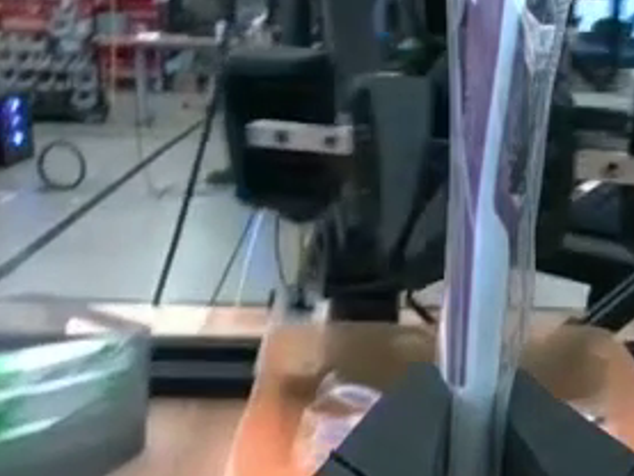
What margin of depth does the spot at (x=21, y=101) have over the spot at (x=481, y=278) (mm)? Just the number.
4703
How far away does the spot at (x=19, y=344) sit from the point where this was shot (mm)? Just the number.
511
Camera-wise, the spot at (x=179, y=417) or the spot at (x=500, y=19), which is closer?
spot at (x=500, y=19)
